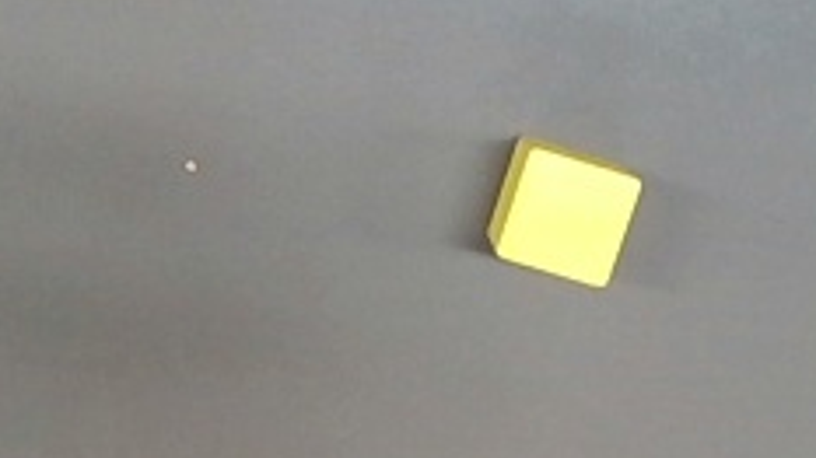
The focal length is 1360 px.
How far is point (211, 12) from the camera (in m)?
0.603
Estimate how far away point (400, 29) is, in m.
0.603
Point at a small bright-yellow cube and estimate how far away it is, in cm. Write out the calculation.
Position in the image: (565, 201)
Endpoints: (503, 193), (626, 234)
Size in the image = √((626 - 503)² + (234 - 193)²) = 130 px
True size ≈ 5.5 cm
Depth = focal length × true size / size in the image = 1360 × 5.5 / 130 = 57.5 cm
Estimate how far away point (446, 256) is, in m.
0.624
